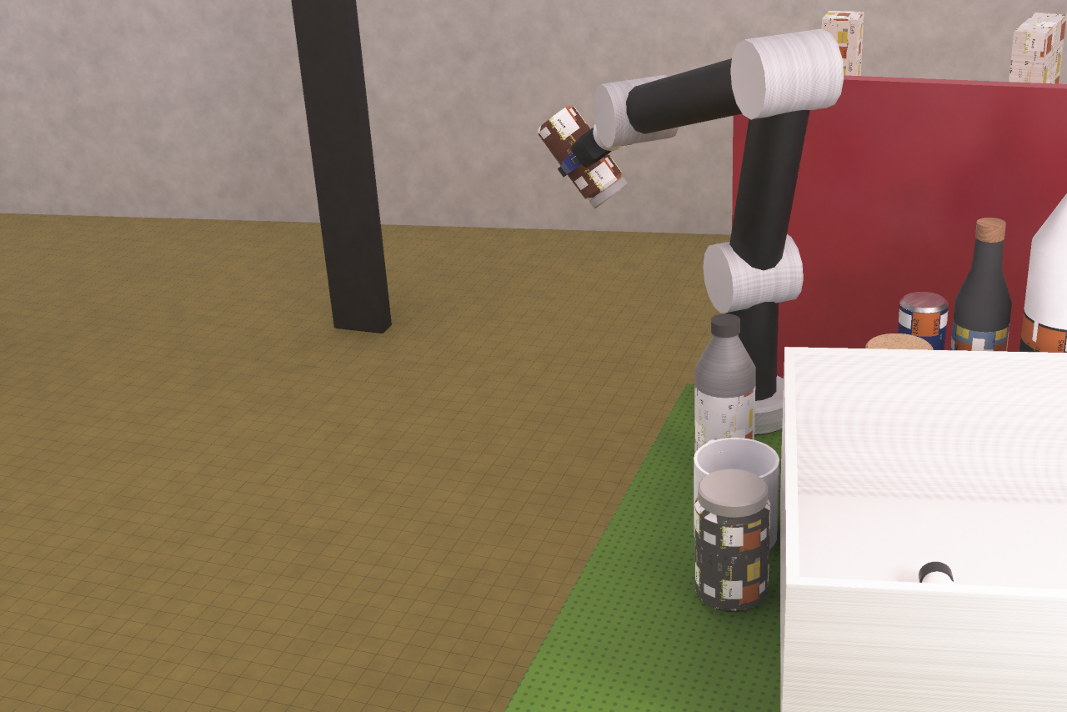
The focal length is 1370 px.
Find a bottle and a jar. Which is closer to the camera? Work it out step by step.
Bottle: at (724, 385), depth ≈ 140.7 cm
Jar: at (732, 540), depth ≈ 122.9 cm
Compare the depths: 122.9 < 140.7
Closer to the camera: jar
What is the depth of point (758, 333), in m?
1.521
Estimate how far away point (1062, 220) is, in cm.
138.2
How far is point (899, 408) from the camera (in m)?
1.375
